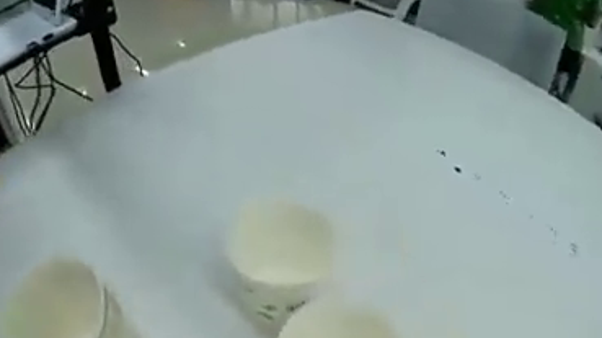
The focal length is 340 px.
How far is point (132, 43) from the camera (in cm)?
253.4
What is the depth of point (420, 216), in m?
0.336
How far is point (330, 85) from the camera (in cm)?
52.6
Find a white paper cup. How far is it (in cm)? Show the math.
Position in the image: (281, 242)
Edges: (230, 261), (331, 261)
Span in pixels = 331 − 230 = 101 px
Physical span ≈ 6.2 cm
Distance from the camera = focal length × physical span ÷ span in pixels = 340 × 6.2 ÷ 101 = 20.9 cm
